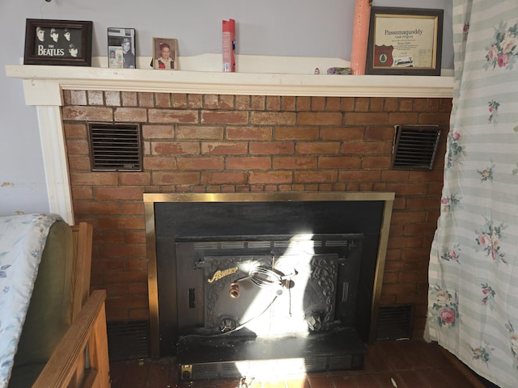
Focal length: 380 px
> Estimate the distance that separates the gold fireplace frame at pixel (257, 199) and the framed photo of child at pixel (164, 53).
0.72 m
> Give the 3D distance separating the brick fireplace at pixel (252, 167) and the white wooden mantel at pixel (187, 81).
0.46 m
> What's the depth to the framed photo of child at pixel (164, 53)?
1.56 m
> How far from the camera would you say the white wooden mantel at pixel (187, 81) is?
1.53 m
> the depth at the surface at (256, 275)?
1.81 m
